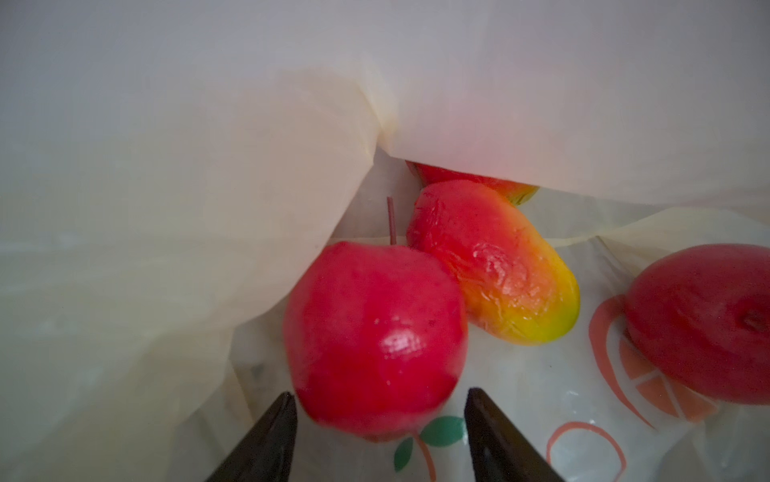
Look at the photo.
Fingertips to the stemmed red toy apple at x=374, y=334, what's the distance, in mm?
Estimated at 31 mm.

